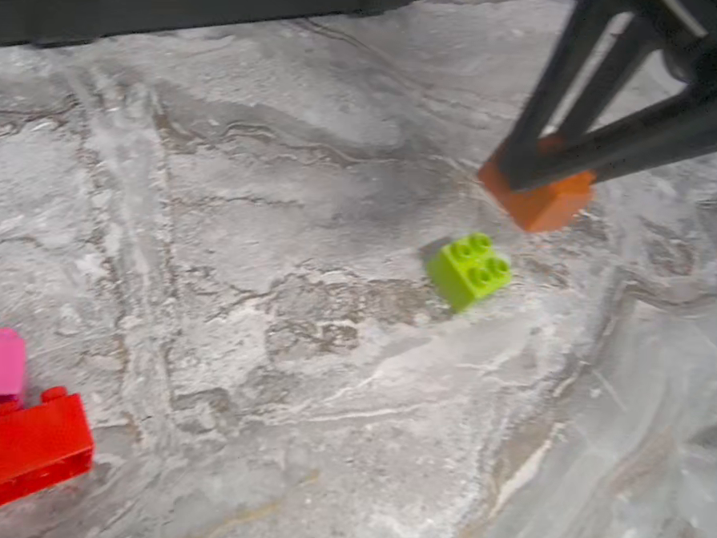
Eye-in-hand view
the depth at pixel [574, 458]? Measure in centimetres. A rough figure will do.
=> Roughly 30 centimetres from the viewpoint.
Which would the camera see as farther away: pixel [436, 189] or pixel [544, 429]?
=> That would be pixel [436, 189].
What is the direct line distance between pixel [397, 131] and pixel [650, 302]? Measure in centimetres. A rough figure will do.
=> Straight line: 20 centimetres.
